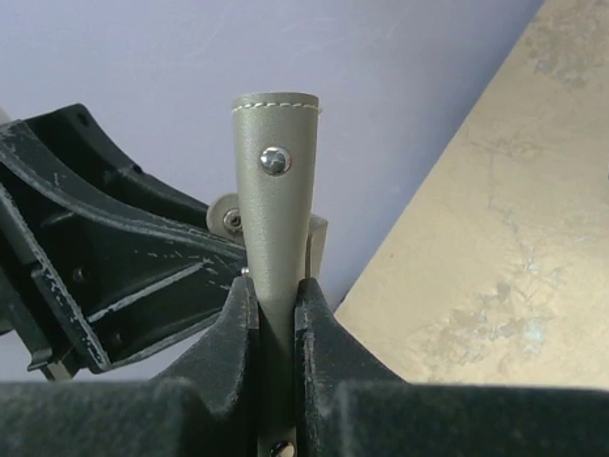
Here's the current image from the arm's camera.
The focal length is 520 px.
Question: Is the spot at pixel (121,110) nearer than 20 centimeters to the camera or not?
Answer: No.

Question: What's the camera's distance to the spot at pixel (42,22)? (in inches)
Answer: Approximately 17.8 inches.

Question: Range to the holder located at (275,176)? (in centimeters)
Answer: Approximately 12.0 centimeters.

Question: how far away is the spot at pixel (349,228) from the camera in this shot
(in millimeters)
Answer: Approximately 651 millimeters.

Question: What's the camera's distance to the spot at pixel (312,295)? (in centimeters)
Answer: Approximately 12.7 centimeters.

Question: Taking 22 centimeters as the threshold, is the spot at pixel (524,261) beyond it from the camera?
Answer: Yes.

